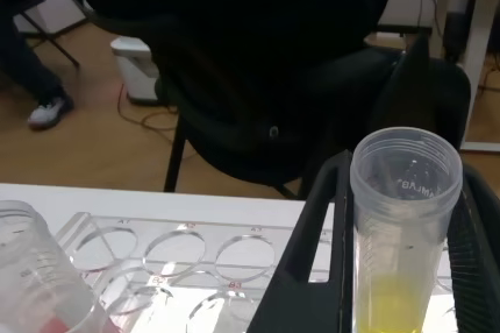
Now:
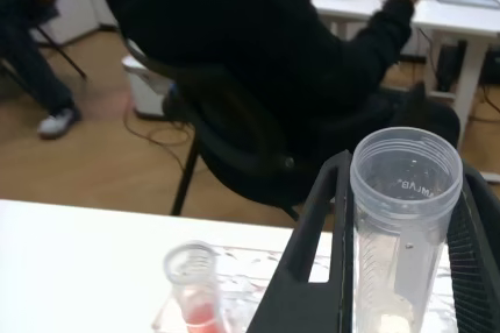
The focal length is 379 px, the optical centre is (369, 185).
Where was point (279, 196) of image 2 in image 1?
[268, 173]
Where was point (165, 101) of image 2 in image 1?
[157, 84]
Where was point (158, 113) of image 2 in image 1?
[152, 98]
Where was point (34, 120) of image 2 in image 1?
[26, 111]
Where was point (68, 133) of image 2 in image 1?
[59, 122]
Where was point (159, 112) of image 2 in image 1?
[153, 96]
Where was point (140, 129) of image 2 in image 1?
[133, 115]
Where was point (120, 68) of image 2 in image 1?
[110, 53]
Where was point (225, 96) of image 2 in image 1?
[189, 53]
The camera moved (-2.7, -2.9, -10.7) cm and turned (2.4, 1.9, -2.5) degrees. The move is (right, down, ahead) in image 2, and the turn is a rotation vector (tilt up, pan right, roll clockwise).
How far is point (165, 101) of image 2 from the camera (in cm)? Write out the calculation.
Same point in image 1: (157, 84)
Lens distortion: small
With the camera's turn undone = (157, 84) rotated by (-2.4, -1.9, 2.5) degrees = (147, 90)
Disparity in x = 147 - 165 = -18 px
Pixels from centre = 147 - 369 = -222 px
Depth = (focal length * move right - pixels from centre * move ahead) / disparity = (379 * (-2.7) - (-222) * (-10.7)) / (-18) = (-1023.3 - 2375.4) / (-18) = -3398.7 / (-18) = 188.8 cm
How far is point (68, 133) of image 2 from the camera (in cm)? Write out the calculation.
Same point in image 1: (59, 122)
Lens distortion: small
With the camera's turn undone = (59, 122) rotated by (-2.4, -1.9, 2.5) degrees = (43, 123)
Disparity in x = 43 - 68 = -25 px
Pixels from centre = 43 - 369 = -326 px
Depth = (focal length * move right - pixels from centre * move ahead) / disparity = (379 * (-2.7) - (-326) * (-10.7)) / (-25) = (-1023.3 - 3488.2) / (-25) = -4511.5 / (-25) = 180.5 cm
